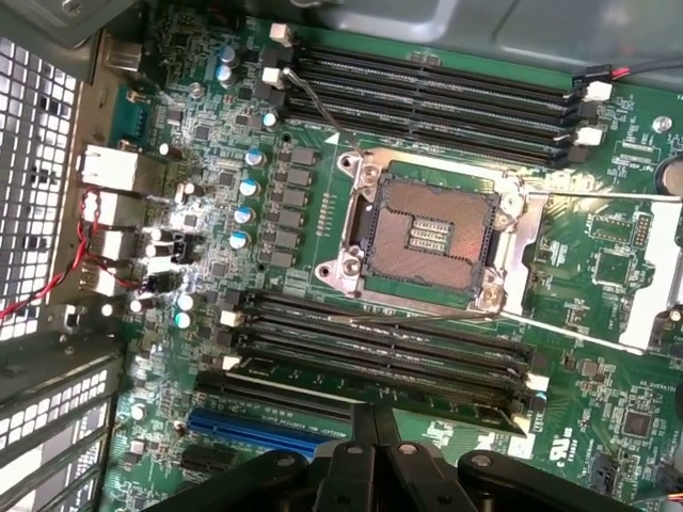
### How far does the camera sit from pixel column 284, row 168 (mm)? A rough figure will do.
213 mm

### What distance is the socket located at column 427, row 234 from the camera at (mm)? A rough figure will do.
211 mm

### What distance is pixel column 558, row 30 from the camera at (mm)? A rough figure will do.
175 mm

### closer one? pixel column 21, row 421 / pixel column 673, row 170
pixel column 21, row 421

### Check whether the distance from the camera to pixel column 258, row 374 is below 430 mm. Return a boolean.
true

### How far is it from pixel column 284, row 168 over to the socket located at column 427, row 234 (mm)? A rough figure will do.
80 mm

### Measure pixel column 21, row 421 to pixel column 131, row 217, straight line. Use mm. A rough figure will do.
97 mm

